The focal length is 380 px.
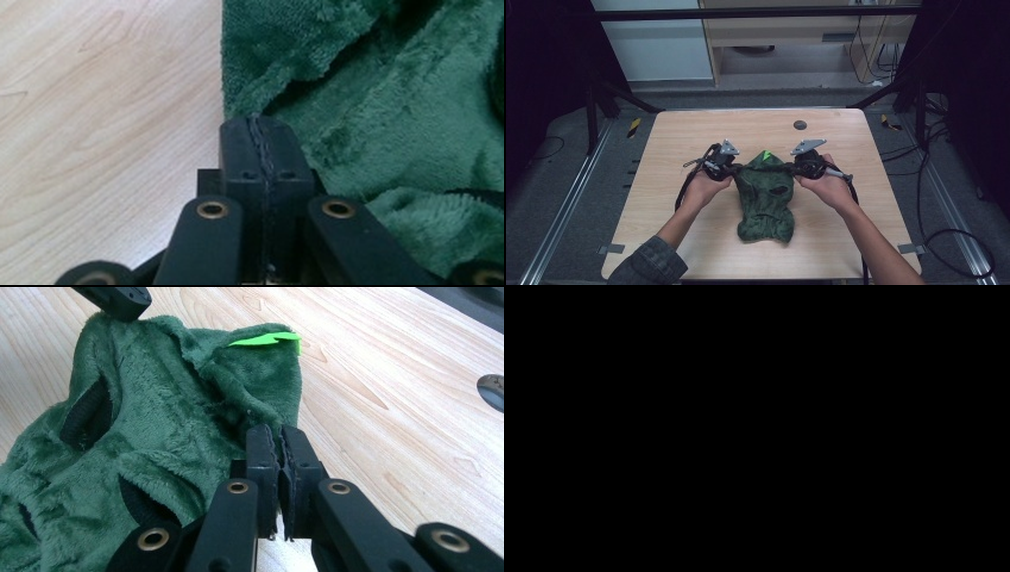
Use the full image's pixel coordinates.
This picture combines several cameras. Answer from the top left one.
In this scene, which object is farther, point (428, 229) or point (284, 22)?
point (284, 22)

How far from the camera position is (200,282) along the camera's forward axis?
0.180 feet

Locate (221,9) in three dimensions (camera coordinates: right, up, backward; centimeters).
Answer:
(-1.9, 8.0, -22.7)

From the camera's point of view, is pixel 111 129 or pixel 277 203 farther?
pixel 111 129

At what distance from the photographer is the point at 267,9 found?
0.119 meters

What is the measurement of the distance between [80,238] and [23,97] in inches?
3.51

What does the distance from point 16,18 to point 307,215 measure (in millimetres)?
236

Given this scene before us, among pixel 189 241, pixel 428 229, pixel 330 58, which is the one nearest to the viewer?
pixel 189 241

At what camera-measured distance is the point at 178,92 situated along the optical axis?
0.204 m

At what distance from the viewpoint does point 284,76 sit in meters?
0.113

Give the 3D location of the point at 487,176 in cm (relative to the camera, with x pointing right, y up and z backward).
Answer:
(6.2, -0.9, -10.8)

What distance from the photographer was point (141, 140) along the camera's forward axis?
193mm

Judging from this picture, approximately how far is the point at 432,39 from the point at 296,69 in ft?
0.137

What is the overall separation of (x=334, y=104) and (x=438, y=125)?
0.093 feet

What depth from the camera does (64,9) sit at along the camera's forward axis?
22.6cm

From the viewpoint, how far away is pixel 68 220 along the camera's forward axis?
0.176 meters

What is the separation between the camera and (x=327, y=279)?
65mm
